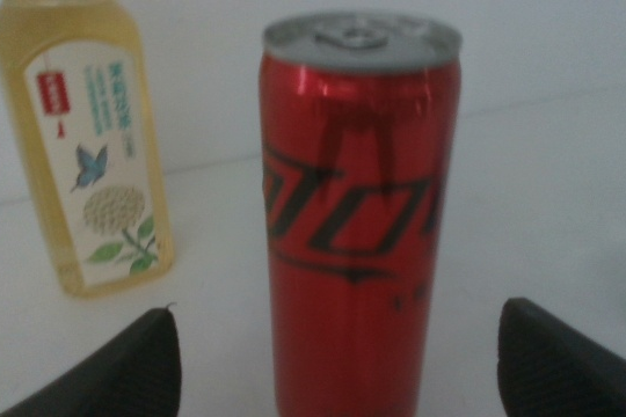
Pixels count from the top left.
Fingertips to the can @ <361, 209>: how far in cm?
approximately 4.3 centimetres
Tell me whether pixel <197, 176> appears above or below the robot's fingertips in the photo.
above
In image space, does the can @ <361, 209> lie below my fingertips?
no
